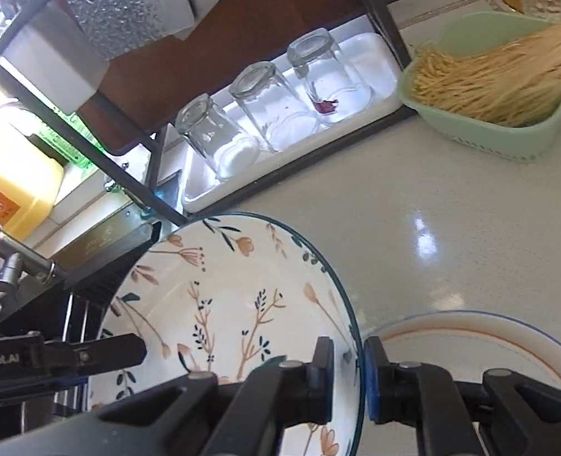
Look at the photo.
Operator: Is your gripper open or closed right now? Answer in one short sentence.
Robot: It is closed on the rim of a plate.
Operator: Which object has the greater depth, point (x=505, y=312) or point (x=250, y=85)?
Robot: point (x=250, y=85)
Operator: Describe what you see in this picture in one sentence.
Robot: A gripper is at a floral-patterned plate above a light countertop, with another plate at the lower right, three upside-down glasses on a white tray, and a green basket holding a bundle of straw-coloured strands.
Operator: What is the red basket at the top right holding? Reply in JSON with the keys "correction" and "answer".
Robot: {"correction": "The basket is light green, not red.", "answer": "It holds a bundle of thin, straw-coloured strands."}
